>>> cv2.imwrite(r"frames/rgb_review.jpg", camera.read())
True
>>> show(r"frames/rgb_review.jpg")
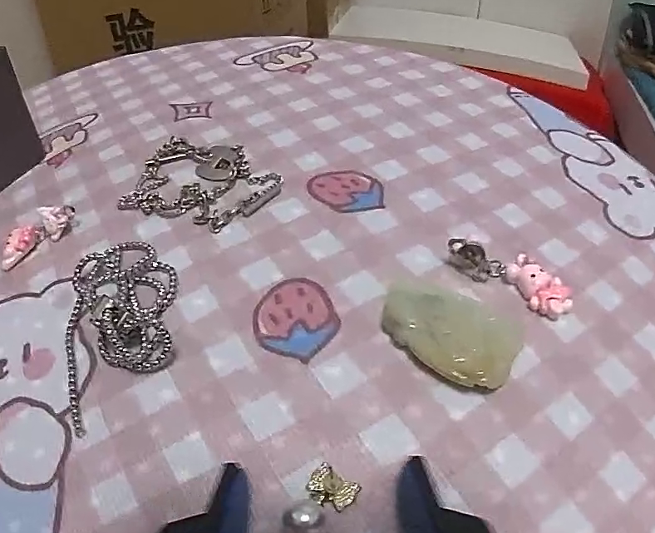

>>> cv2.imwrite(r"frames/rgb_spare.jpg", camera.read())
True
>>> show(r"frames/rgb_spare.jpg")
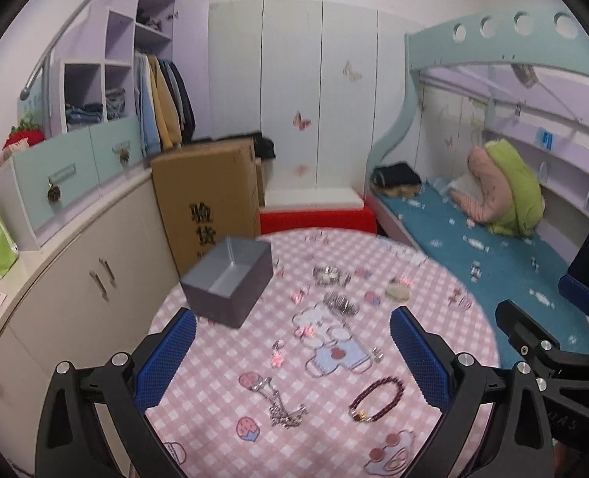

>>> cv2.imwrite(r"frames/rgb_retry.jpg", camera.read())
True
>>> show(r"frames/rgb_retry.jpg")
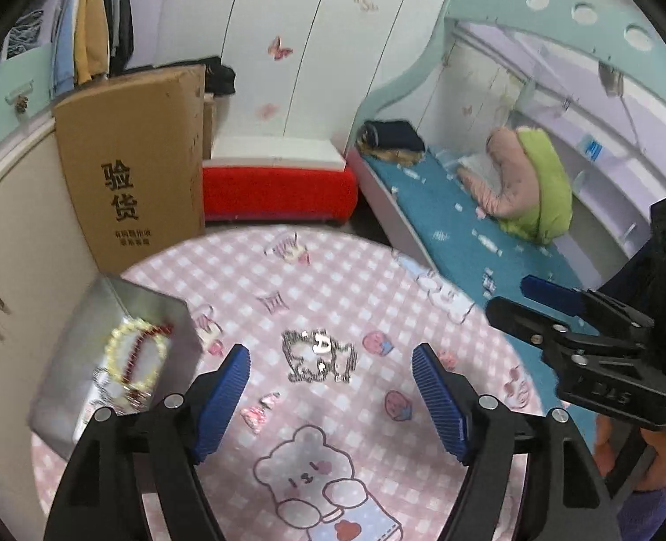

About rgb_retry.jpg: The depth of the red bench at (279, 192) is 1.223 meters.
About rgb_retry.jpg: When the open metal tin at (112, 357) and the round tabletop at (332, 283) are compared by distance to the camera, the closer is the open metal tin.
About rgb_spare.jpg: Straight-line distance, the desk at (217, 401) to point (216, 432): 0.043 meters.
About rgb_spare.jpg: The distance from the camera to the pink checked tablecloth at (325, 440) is 0.189 meters.
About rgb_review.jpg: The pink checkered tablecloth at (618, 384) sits 0.138 meters from the camera.
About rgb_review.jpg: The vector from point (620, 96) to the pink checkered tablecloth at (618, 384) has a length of 1.287 meters.
